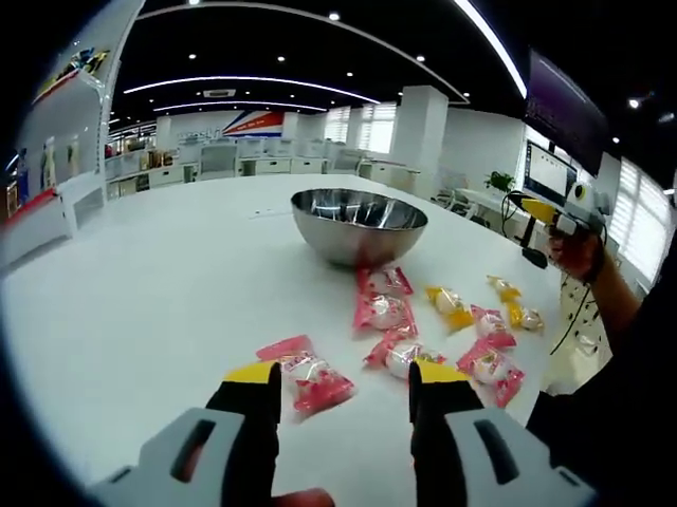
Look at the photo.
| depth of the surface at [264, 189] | 2.4 feet. |
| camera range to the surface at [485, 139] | 11.9 feet. |
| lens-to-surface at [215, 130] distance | 19.1 feet. |
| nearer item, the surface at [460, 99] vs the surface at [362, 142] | The surface at [460, 99]. |
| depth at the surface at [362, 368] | 0.6 feet. |
